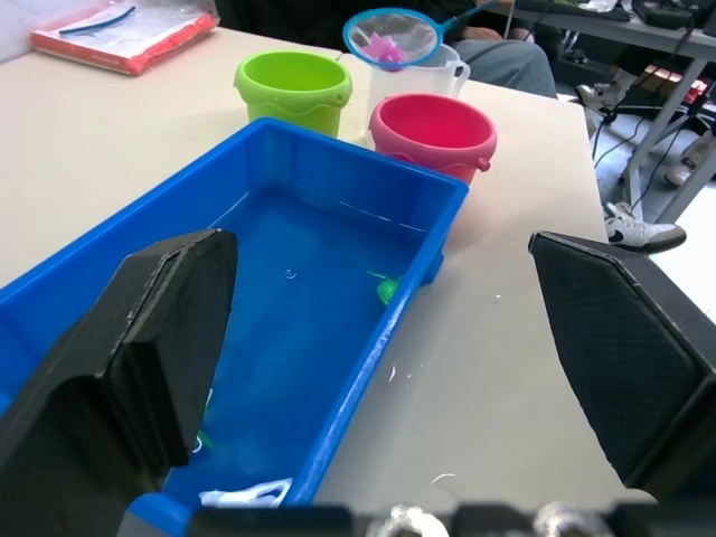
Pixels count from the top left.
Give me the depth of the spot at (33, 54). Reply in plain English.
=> The estimated depth of the spot at (33, 54) from the camera is 638 mm.
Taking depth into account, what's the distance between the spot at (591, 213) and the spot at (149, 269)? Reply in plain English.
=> The distance from the spot at (591, 213) to the spot at (149, 269) is 493 mm.
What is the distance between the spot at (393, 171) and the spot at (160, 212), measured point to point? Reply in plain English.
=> The actual distance between the spot at (393, 171) and the spot at (160, 212) is close to 176 mm.
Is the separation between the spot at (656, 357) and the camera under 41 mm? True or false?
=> false
